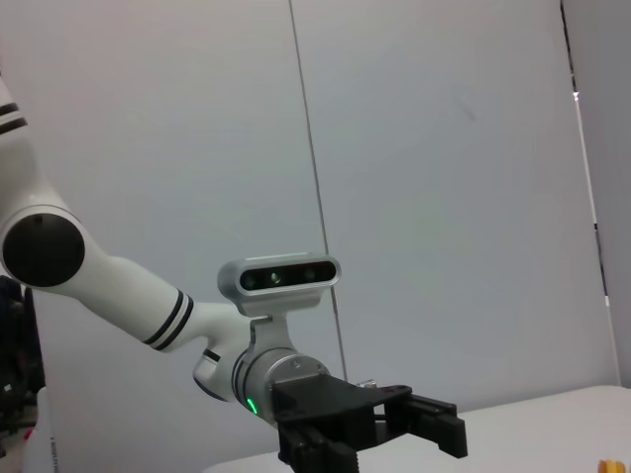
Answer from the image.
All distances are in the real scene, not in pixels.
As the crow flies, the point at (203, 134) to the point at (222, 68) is 3.7 inches.
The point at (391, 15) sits 34.1 inches from the camera.
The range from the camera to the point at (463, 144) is 34.7 inches.
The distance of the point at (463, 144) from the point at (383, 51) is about 7.0 inches.
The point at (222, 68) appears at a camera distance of 32.6 inches.
